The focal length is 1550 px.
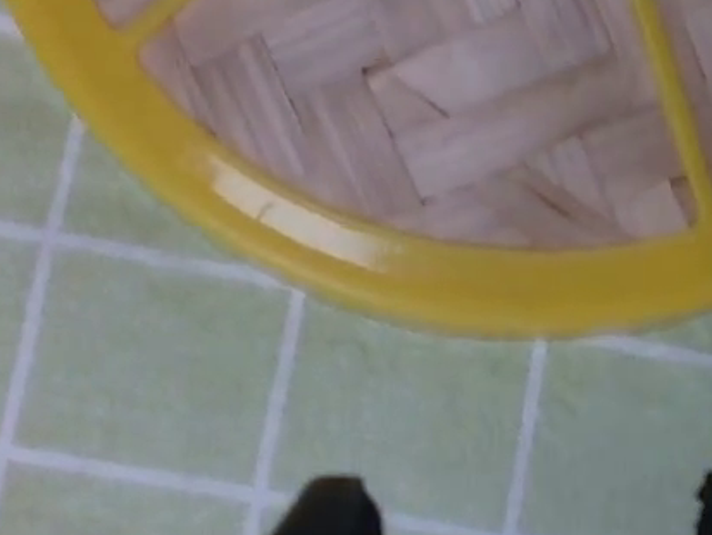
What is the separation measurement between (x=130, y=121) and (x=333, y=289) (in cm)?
4.5

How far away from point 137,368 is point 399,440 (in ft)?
0.156

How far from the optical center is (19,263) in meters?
0.282

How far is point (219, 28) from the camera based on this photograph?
0.892ft

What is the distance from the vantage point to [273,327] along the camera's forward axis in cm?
28.0

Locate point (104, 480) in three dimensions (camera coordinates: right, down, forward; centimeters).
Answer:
(-4.3, 3.7, 27.7)

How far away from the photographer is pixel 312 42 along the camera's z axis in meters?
0.270

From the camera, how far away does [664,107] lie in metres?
0.269

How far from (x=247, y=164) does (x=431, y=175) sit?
1.25 inches

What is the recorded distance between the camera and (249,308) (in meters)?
0.280

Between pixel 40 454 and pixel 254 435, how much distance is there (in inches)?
1.44

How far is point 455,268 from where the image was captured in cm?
26.9

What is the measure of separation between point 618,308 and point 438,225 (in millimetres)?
34

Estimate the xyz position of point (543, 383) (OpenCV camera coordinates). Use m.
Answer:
(0.034, 0.021, 0.278)

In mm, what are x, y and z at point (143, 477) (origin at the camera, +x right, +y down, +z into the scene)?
(-36, 36, 277)

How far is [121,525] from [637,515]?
9.0cm

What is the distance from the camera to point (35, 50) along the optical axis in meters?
0.276

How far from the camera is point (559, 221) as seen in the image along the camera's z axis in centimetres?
26.9
